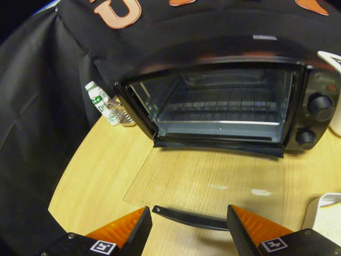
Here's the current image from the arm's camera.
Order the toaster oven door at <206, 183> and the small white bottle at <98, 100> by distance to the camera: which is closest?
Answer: The toaster oven door
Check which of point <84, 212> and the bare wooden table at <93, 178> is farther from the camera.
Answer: The bare wooden table at <93, 178>
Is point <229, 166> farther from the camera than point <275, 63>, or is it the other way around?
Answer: Point <229, 166>
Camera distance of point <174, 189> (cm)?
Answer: 26.7 cm
